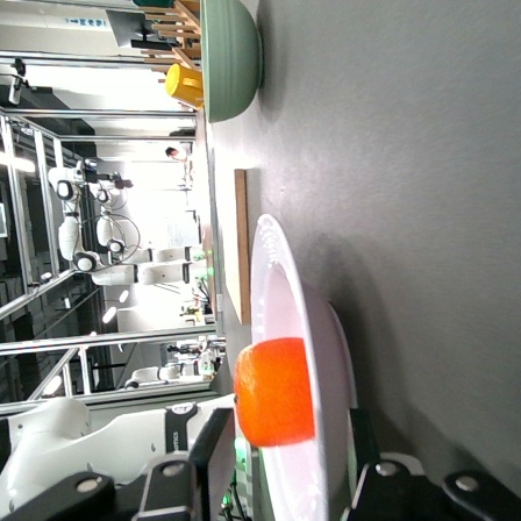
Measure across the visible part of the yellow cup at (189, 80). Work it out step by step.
Actual size ≈ 6.5 cm
Edges: (180, 99), (194, 70)
Size in pixels = √((194 − 180)² + (99 − 70)²) = 32 px
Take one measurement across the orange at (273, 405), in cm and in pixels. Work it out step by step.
Actual size ≈ 5.1 cm
Edges: (267, 340), (278, 444)
Size in pixels = √((278 − 267)² + (444 − 340)²) = 105 px
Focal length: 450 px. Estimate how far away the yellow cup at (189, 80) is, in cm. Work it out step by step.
Depth = focal length × actual size / size in pixels = 450 × 6.5 / 32 = 91.4 cm
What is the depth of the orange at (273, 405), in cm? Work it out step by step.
Depth = focal length × actual size / size in pixels = 450 × 5.1 / 105 = 21.9 cm
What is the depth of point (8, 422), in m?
0.745
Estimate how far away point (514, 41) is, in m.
0.110
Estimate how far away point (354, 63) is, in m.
0.212
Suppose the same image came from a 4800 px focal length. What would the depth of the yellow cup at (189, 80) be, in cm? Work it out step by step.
Depth = focal length × actual size / size in pixels = 4800 × 6.5 / 32 = 975.0 cm
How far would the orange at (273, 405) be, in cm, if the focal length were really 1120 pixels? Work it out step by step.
Depth = focal length × actual size / size in pixels = 1120 × 5.1 / 105 = 54.4 cm
